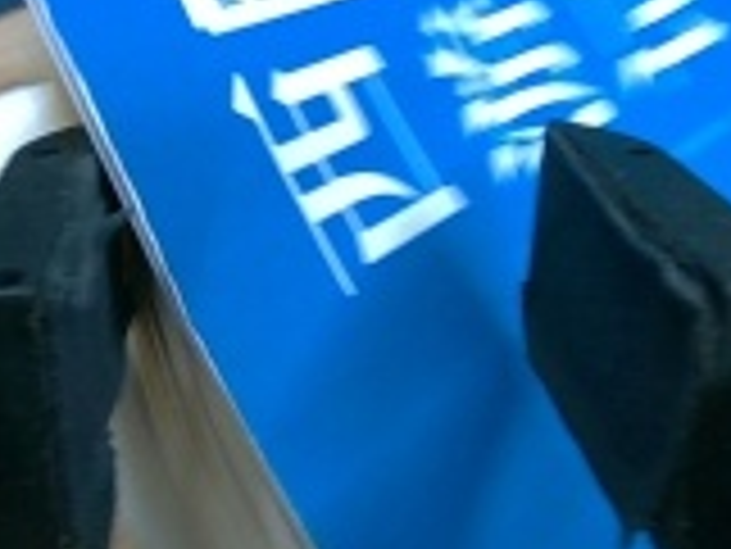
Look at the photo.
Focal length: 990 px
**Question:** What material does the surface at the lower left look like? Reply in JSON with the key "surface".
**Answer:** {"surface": "wood"}

**Question:** what is distance of the cover near (x=669, y=29) to the camera
**Answer:** approx. 166 millimeters

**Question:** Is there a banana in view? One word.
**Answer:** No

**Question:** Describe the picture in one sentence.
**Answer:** Two black gripper fingers are on either side of a blue book or booklet with large white characters printed on it.

